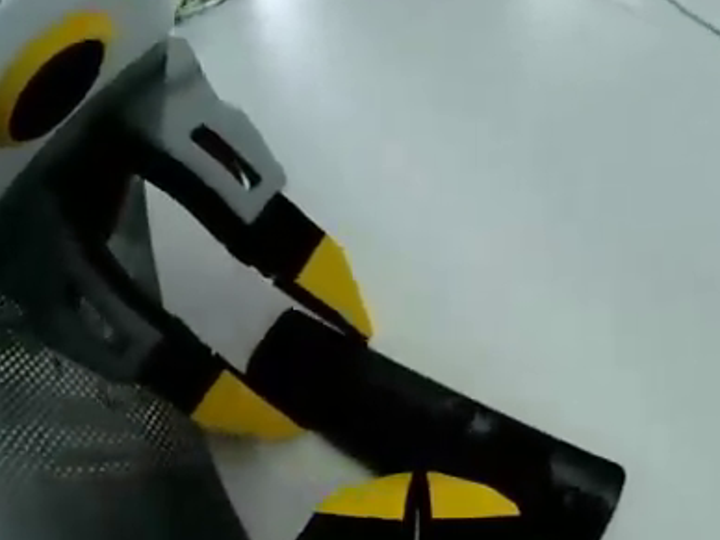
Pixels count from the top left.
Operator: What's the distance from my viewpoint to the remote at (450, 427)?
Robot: Close to 11.9 centimeters.
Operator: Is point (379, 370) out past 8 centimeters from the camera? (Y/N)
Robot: Y
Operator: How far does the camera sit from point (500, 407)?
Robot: Close to 13.8 centimeters.
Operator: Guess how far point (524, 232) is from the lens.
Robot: Looks like 17.9 centimeters.
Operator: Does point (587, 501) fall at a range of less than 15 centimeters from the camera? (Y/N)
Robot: Y
